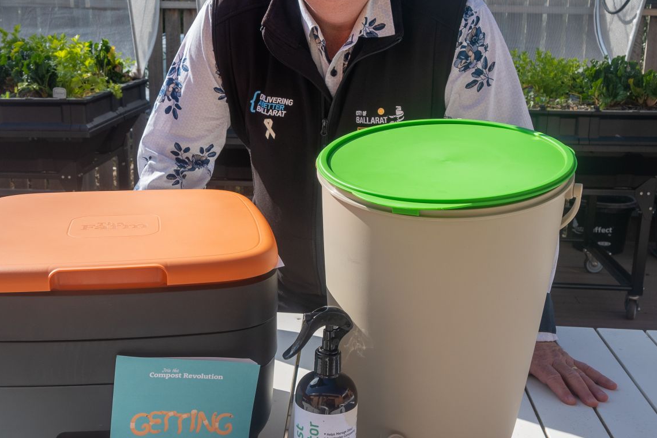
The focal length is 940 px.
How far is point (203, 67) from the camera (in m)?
1.739
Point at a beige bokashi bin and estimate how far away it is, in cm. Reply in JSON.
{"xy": [442, 290], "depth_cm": 98.8}
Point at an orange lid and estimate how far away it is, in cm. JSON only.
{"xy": [106, 243], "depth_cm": 104.5}
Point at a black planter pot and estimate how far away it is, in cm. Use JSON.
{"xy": [1, 130], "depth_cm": 347.0}
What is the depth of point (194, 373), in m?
1.029
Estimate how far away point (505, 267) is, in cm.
99.1
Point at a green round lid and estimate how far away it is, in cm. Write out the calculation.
Position in the image: (445, 165)
Opposite edges: (316, 165), (574, 163)
Apparent size = sqrt((574 - 316)**2 + (165 - 163)**2) = 258 px
Physical size ~ 29.6 cm
Depth = focal length * physical size / apparent size = 940 * 29.6 / 258 = 107.8 cm
